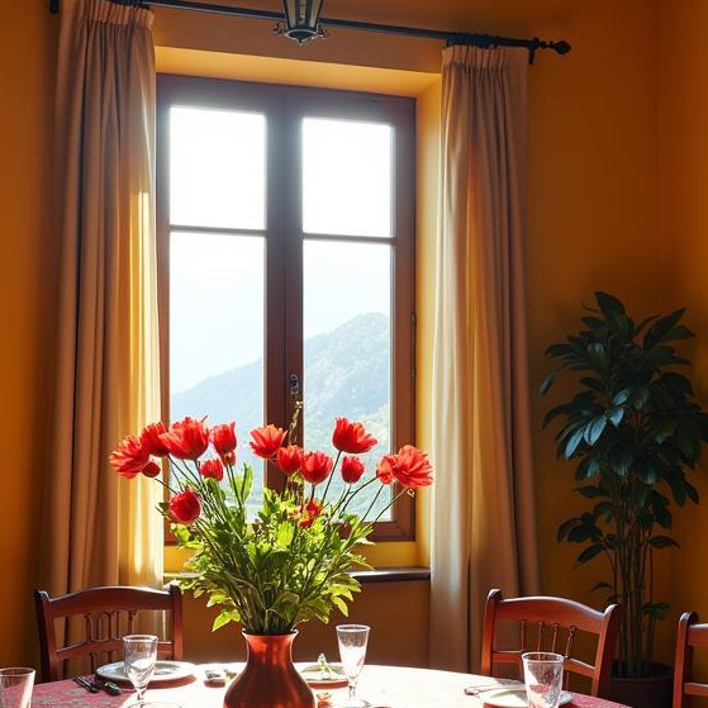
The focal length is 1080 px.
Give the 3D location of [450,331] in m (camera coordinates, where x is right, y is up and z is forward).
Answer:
(0.37, 0.08, 4.25)

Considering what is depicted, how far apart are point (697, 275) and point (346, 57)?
1.66 metres

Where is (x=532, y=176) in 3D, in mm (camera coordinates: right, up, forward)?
(737, 725, 4593)

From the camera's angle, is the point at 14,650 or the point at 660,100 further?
the point at 660,100

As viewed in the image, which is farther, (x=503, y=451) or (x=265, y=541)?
(x=503, y=451)

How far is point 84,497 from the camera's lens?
3.68m

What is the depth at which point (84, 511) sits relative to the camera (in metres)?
3.67

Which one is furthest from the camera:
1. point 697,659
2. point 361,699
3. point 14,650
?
point 697,659

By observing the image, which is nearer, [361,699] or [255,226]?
[361,699]

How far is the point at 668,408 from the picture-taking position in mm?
4066

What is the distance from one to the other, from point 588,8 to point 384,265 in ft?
4.51

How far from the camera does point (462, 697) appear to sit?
7.40 ft

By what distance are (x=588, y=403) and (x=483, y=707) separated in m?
2.16

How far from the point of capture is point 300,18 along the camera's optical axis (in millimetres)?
2596

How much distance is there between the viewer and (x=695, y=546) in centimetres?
441

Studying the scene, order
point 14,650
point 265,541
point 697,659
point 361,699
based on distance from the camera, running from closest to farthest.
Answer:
point 265,541
point 361,699
point 14,650
point 697,659

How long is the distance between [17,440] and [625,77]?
2.94m

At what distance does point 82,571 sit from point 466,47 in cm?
251

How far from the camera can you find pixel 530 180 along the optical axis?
4.58m

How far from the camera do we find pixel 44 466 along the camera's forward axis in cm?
382

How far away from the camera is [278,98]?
14.9ft

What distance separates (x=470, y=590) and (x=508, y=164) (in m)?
1.70

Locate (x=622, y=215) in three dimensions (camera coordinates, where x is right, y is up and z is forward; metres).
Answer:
(1.14, 0.58, 4.72)
